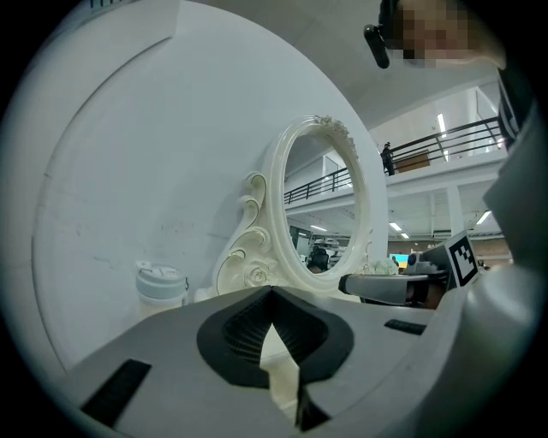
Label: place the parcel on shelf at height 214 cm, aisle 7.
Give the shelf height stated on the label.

The shelf height on the label is 214 cm.

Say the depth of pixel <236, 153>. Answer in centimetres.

34

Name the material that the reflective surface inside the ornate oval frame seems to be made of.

It seems to be made of mirrored glass.

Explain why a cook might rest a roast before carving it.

Resting a roast helps it hold on to more of its juices when it is carved.

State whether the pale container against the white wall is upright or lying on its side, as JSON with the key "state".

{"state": "upright"}

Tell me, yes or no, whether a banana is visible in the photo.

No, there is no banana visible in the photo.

